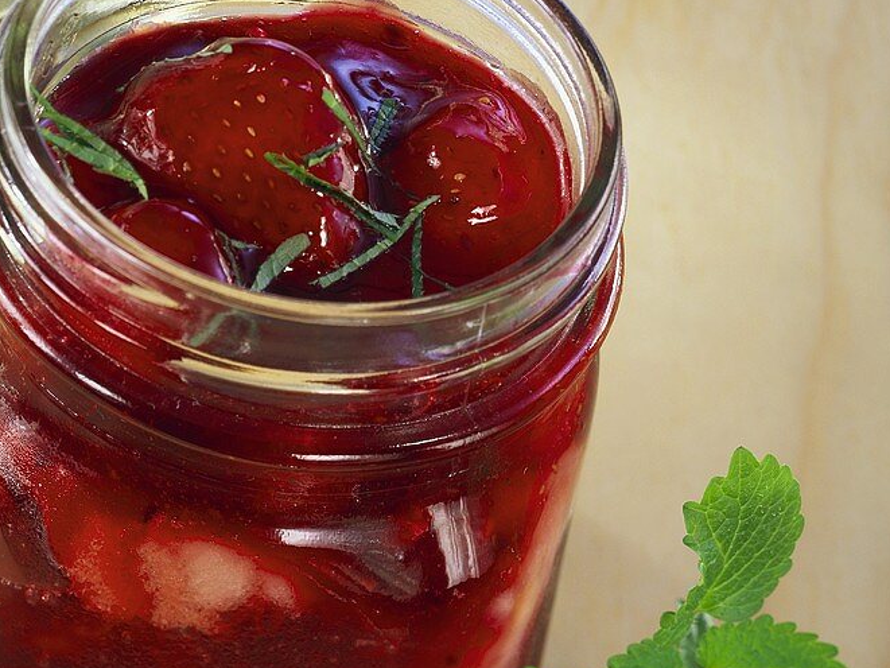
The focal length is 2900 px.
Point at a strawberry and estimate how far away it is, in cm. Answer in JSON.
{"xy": [233, 139], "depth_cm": 31.8}
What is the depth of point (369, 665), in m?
0.335
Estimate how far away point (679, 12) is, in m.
0.471
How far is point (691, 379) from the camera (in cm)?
42.9
